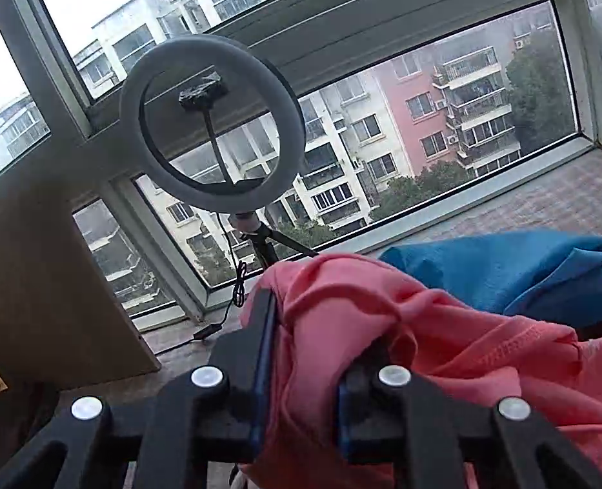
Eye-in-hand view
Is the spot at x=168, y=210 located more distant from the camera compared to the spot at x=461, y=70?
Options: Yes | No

Yes

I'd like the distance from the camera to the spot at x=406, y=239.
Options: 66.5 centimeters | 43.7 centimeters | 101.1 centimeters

66.5 centimeters

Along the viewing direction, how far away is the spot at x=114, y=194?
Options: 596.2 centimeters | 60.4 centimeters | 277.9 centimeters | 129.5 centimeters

60.4 centimeters

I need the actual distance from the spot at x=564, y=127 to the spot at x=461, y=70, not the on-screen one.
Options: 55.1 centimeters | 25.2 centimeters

25.2 centimeters

